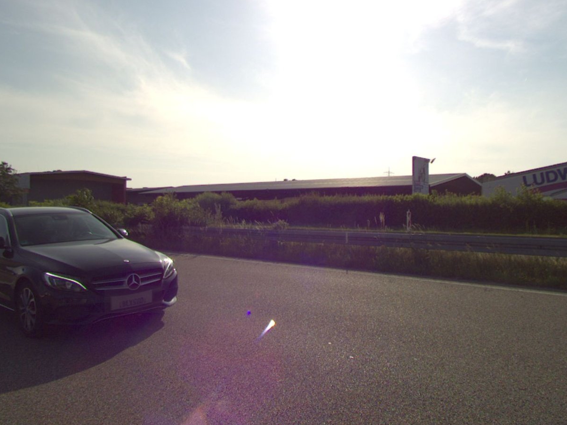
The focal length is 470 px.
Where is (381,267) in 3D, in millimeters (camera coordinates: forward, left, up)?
(10123, -2092, -1136)

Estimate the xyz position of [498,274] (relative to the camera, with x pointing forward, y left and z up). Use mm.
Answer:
(8820, -3979, -1110)

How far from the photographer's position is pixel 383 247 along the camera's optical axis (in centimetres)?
1094

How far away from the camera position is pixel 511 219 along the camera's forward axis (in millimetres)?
29672

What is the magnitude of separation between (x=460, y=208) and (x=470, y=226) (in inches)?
50.4

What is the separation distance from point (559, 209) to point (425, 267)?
902 inches

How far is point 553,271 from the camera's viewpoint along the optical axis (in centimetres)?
868

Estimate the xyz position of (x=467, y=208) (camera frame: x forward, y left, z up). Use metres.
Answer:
(31.44, -12.21, 0.24)

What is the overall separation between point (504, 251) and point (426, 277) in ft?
5.47

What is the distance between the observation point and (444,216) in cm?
3218

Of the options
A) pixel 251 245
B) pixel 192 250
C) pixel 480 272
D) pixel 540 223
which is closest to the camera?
pixel 480 272

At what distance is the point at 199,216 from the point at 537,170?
4244 cm

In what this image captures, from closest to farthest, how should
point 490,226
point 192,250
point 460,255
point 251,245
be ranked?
point 460,255 → point 251,245 → point 192,250 → point 490,226

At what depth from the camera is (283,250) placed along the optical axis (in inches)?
489

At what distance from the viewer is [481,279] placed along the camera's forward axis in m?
8.74

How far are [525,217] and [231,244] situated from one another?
72.7ft

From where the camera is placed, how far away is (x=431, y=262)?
990 cm

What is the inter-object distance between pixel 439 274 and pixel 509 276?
1236mm

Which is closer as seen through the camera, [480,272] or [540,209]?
[480,272]

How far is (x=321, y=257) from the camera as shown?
37.7ft

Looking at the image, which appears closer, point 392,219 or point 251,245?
point 251,245

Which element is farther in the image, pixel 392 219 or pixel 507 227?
pixel 392 219

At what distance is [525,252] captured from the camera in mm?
8951
